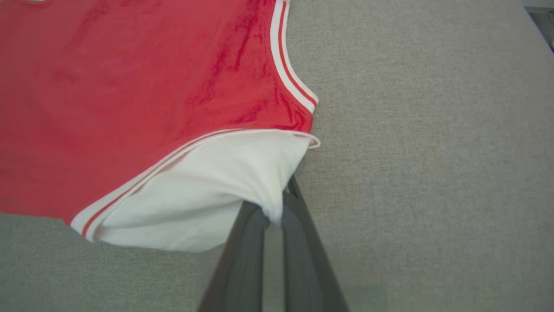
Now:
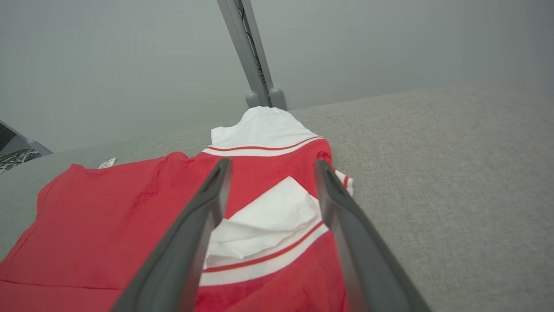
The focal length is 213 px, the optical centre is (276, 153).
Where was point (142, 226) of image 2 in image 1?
[96, 39]
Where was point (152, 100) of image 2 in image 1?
out of view
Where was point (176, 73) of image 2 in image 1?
out of view
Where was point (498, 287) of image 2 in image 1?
[383, 61]
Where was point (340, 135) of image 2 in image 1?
out of view
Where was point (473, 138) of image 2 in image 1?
out of view
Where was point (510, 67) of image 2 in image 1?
out of view
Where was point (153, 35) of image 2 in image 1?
out of view
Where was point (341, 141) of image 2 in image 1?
out of view
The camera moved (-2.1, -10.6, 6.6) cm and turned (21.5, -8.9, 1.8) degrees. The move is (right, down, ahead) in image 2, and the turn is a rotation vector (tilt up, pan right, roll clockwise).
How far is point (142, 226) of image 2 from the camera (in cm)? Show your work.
Same point in image 1: (96, 39)
Lens distortion: too large to triangulate
Estimated depth: about 23.4 cm
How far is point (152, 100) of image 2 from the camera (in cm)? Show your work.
Same point in image 1: out of view, so can't triangulate
Estimated depth: about 63.8 cm
